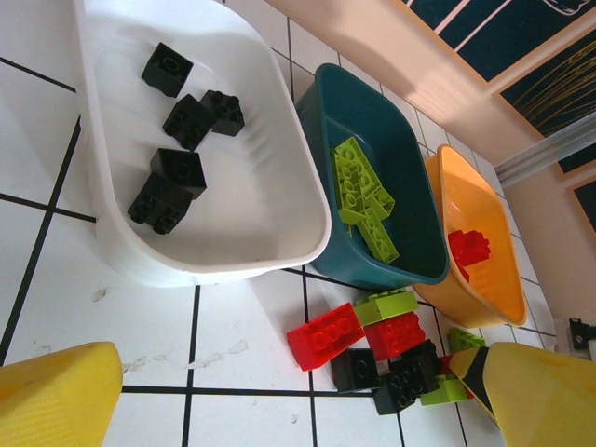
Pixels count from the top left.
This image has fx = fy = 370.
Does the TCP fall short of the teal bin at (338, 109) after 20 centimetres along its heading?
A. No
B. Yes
B
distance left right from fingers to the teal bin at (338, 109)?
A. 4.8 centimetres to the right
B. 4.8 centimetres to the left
A
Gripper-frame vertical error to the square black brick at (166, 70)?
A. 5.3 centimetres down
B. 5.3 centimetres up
B
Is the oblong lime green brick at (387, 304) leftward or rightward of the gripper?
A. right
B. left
A
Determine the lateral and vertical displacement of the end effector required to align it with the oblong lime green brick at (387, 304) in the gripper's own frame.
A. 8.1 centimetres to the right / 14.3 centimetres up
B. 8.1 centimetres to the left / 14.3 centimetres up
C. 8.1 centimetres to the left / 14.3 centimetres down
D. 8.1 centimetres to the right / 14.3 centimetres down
D
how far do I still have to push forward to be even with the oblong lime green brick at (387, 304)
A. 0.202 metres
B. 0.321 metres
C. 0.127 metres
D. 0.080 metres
A
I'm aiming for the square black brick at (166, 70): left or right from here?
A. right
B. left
B
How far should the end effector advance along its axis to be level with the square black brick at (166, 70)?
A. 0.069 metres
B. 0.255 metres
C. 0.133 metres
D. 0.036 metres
B
